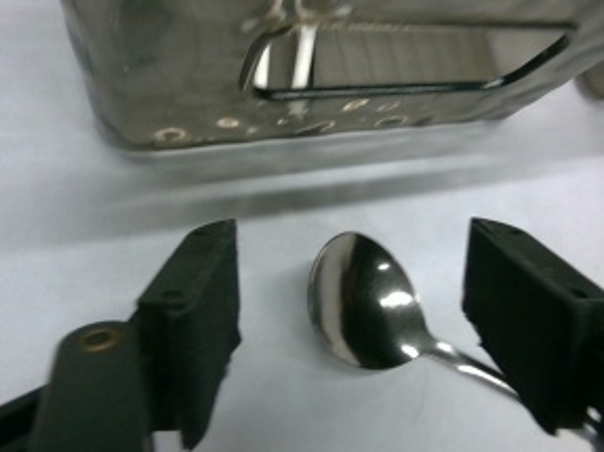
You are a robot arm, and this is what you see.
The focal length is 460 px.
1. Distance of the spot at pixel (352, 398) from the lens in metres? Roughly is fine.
0.14
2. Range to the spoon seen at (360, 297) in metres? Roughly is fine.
0.11
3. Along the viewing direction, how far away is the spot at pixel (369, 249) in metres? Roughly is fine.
0.11
